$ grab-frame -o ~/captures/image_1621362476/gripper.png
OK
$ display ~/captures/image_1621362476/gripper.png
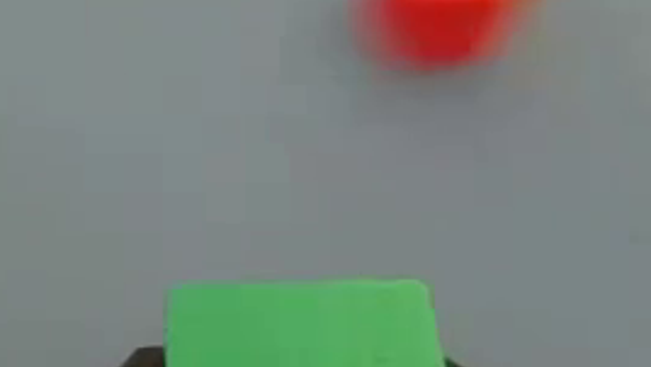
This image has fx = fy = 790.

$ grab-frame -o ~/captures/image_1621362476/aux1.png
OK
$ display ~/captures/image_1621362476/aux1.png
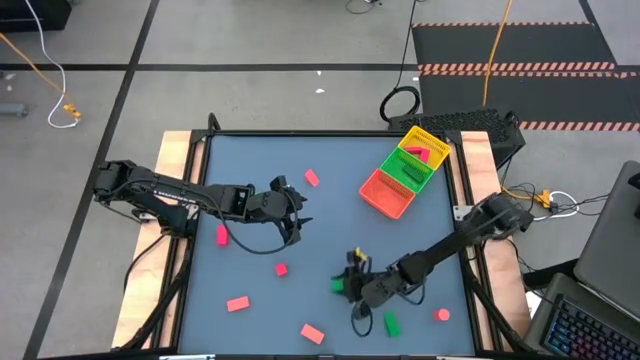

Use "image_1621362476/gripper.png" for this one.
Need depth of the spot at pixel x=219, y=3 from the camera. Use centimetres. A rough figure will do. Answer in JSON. {"value_cm": 23}
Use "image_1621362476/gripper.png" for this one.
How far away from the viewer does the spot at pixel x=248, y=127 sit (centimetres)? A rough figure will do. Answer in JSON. {"value_cm": 21}
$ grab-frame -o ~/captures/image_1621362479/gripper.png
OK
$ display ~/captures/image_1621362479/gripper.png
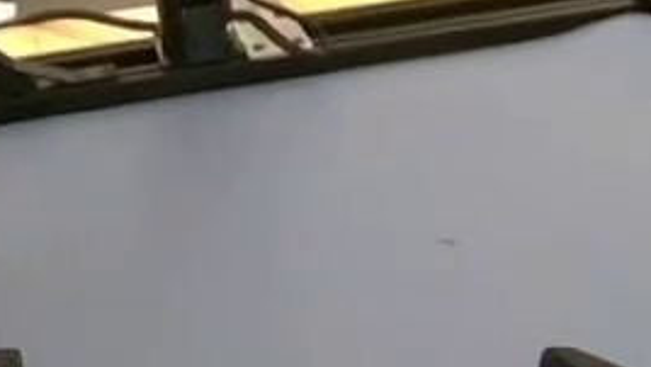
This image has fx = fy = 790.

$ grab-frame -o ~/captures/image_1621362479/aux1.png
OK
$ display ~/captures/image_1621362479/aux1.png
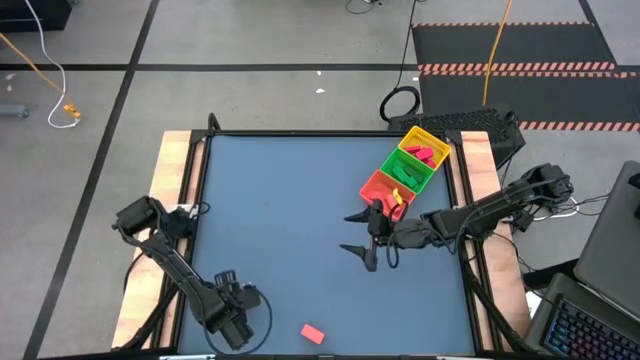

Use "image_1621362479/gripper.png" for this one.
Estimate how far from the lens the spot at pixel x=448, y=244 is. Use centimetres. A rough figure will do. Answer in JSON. {"value_cm": 43}
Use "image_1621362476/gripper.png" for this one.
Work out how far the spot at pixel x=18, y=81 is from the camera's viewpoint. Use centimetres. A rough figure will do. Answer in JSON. {"value_cm": 19}
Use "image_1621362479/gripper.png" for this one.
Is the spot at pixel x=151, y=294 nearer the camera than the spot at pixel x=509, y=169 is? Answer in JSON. {"value": true}
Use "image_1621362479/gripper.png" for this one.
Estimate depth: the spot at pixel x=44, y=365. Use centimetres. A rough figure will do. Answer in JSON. {"value_cm": 35}
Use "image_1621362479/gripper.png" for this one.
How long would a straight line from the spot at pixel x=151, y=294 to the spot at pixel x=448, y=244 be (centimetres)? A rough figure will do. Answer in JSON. {"value_cm": 16}
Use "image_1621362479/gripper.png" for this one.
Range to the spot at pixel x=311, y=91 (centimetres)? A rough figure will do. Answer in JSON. {"value_cm": 58}
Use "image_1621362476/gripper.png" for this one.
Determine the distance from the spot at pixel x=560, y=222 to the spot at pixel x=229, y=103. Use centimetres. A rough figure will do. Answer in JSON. {"value_cm": 9}
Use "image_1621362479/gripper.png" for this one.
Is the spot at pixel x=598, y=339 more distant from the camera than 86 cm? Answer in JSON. {"value": false}
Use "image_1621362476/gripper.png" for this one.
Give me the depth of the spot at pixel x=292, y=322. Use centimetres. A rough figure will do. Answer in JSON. {"value_cm": 9}
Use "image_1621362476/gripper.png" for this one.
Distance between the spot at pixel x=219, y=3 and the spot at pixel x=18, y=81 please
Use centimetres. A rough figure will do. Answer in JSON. {"value_cm": 7}
